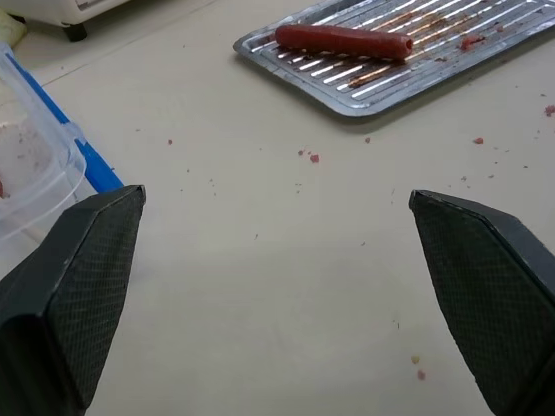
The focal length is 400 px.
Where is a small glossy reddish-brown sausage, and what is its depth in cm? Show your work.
Pixel: (336, 40)
Opposite edges: (275, 34), (412, 47)
Apparent size = √((412 - 275)² + (47 - 34)²) = 138 px
Actual size ≈ 9.7 cm
Distance = focal length × actual size / apparent size = 400 × 9.7 / 138 = 28.1 cm
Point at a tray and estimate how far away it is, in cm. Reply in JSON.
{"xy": [438, 1], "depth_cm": 31.2}
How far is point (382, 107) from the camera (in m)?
0.22
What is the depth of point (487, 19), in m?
0.28
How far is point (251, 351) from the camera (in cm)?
13.9
